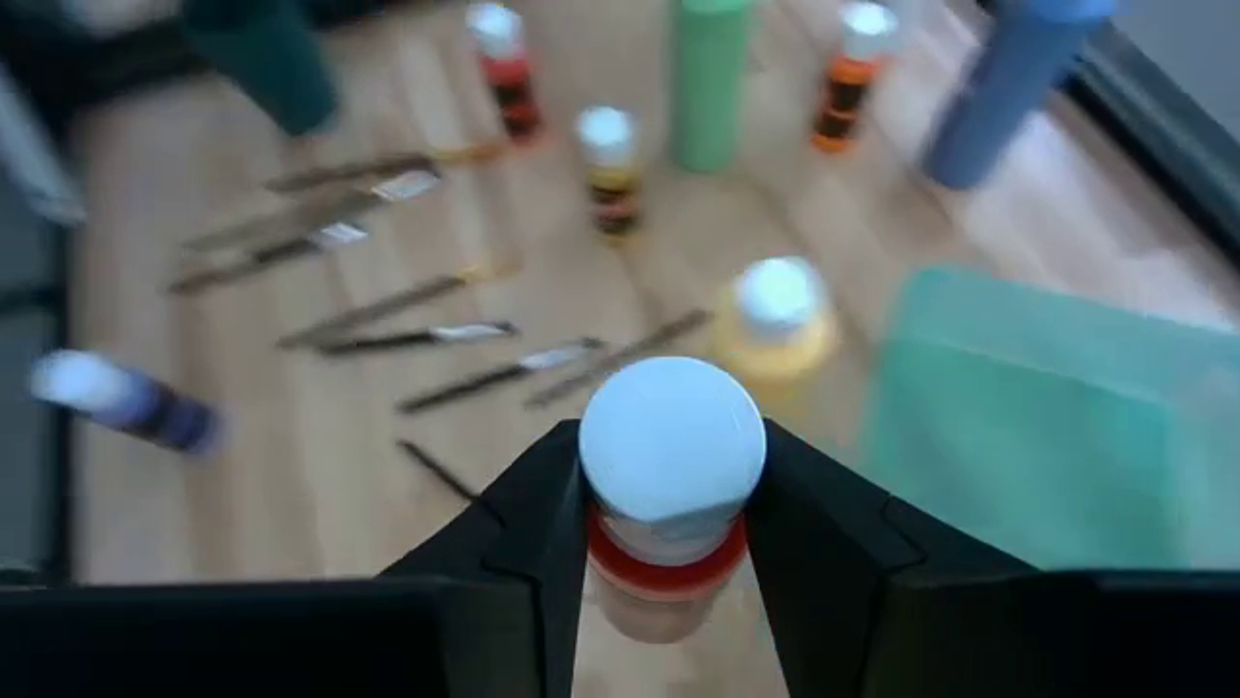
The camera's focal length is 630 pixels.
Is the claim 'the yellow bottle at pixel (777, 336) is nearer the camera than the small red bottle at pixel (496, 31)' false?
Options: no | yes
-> no
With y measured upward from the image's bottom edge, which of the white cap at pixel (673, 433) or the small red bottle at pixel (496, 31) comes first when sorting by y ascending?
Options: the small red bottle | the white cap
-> the white cap
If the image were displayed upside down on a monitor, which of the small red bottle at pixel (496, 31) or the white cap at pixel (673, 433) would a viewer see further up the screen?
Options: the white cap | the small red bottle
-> the white cap
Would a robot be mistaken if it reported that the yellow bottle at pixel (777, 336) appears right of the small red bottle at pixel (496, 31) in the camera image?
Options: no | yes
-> no
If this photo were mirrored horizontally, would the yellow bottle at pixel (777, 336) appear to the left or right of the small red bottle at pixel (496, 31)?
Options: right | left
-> left
